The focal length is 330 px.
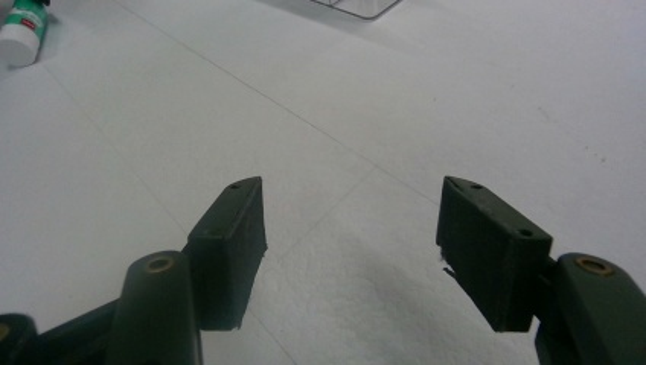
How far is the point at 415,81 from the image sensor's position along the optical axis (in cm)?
20.9

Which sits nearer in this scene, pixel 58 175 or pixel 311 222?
pixel 311 222

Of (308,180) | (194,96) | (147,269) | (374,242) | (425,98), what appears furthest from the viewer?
(194,96)

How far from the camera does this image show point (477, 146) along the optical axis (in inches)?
6.81

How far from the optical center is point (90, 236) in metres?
0.173

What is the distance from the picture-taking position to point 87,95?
24.9 centimetres

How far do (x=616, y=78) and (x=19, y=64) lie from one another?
443mm

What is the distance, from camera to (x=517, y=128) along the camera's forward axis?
176mm

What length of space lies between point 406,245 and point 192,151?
0.135 metres

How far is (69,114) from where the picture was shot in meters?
0.238

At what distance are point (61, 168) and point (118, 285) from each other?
0.103 m

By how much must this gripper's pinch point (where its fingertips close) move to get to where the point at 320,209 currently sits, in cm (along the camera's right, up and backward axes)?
(-1.0, -0.7, -5.2)

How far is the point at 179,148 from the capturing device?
0.202 metres

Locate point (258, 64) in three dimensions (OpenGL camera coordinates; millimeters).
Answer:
(-47, 86, -242)

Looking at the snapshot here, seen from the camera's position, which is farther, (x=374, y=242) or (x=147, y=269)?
(x=374, y=242)

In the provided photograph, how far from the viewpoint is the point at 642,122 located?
16.8 centimetres

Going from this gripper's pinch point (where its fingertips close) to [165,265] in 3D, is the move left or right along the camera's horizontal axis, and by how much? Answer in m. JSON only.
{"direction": "left", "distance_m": 0.040}

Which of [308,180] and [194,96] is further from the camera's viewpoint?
[194,96]

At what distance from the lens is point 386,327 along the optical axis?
5.08 inches

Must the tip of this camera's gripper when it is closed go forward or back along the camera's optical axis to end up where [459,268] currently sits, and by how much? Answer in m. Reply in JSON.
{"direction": "back", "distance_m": 0.022}

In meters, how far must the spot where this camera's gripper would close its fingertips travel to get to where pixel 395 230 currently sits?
0.049

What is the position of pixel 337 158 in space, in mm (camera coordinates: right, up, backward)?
(8, 13, -181)

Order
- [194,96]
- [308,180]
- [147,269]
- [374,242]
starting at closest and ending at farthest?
1. [147,269]
2. [374,242]
3. [308,180]
4. [194,96]

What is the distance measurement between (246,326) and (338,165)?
0.090 metres

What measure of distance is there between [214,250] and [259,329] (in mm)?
81

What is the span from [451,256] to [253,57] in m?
0.212

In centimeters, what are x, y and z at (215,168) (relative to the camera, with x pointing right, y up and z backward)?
(-6.1, 0.8, -18.9)
